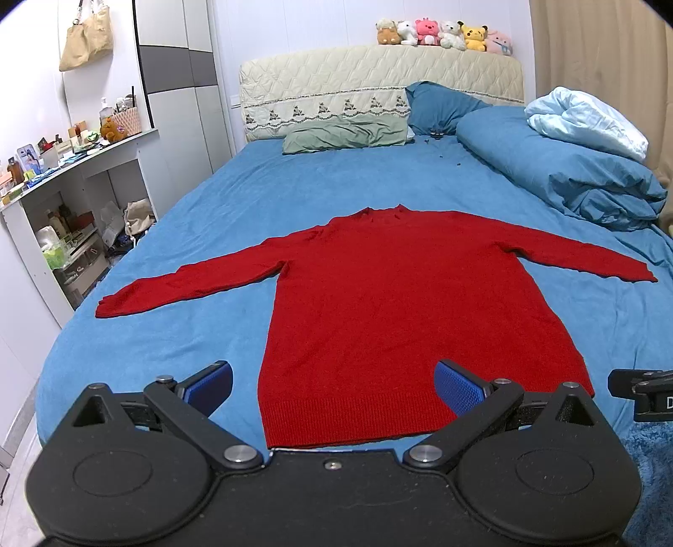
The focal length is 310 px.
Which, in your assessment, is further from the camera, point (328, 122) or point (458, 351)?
point (328, 122)

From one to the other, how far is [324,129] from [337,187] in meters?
0.671

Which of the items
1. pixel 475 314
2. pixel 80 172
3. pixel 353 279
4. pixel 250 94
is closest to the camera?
pixel 475 314

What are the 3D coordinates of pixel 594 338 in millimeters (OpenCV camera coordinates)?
(374, 66, 336)

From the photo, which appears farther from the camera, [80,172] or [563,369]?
[80,172]

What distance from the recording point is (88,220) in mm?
964

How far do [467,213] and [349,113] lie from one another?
1249 mm

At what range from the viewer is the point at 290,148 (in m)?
1.365

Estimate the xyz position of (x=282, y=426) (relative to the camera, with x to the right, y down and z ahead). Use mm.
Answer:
(-59, 145, 314)

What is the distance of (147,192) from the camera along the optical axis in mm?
1012

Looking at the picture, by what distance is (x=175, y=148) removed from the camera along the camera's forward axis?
3.865ft

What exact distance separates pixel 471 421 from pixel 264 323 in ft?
1.326

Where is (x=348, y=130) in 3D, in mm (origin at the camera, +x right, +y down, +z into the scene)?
(58, -775, 1348)

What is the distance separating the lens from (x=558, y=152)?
0.613m

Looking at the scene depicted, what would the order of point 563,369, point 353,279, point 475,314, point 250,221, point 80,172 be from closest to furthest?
point 563,369
point 475,314
point 353,279
point 250,221
point 80,172

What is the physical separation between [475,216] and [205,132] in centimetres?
148.4

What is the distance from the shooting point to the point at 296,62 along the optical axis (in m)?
1.454

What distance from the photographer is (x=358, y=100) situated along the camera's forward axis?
154.0 centimetres

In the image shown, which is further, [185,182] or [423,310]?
[185,182]

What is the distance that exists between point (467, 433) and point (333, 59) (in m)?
1.938

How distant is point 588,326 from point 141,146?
56.09 inches

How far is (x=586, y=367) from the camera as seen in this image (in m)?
0.306

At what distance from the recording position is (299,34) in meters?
1.388
